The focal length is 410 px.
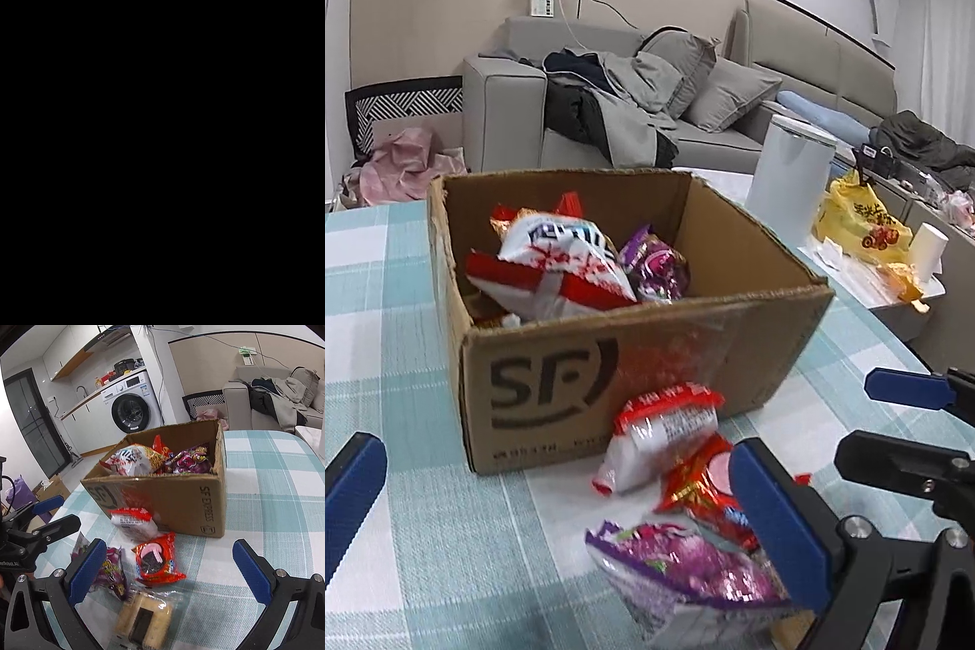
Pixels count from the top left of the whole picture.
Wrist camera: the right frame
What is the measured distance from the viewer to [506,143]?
4.929 feet

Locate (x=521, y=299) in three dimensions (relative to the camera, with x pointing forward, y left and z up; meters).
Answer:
(0.232, 0.075, 0.015)

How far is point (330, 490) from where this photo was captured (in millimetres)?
66

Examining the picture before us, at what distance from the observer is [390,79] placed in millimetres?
1886

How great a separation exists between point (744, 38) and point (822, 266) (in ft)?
7.595

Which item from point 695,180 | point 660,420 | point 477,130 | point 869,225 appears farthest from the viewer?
point 477,130

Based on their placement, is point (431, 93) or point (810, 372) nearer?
point (810, 372)

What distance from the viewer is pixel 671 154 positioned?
177.0cm

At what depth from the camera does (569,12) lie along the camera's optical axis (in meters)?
2.143

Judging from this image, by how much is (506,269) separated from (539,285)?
2.2cm

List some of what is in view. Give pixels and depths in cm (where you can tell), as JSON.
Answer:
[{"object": "white-and-red pack", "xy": [662, 434], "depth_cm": 23.0}, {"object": "yellow bag", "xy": [861, 228], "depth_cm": 103.3}, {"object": "red pack", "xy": [702, 488], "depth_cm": 25.7}, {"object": "cardboard box", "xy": [568, 381], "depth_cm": 21.6}, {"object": "purple bag", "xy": [689, 574]}]

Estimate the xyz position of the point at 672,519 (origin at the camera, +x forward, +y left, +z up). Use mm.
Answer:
(264, -21, -134)

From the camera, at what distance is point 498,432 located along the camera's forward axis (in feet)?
0.732

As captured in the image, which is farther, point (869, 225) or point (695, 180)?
point (869, 225)

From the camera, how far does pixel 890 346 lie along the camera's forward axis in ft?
1.706

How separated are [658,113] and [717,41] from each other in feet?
2.657

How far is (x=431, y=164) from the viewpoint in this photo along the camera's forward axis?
2015mm

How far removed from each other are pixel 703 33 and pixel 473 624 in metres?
3.332
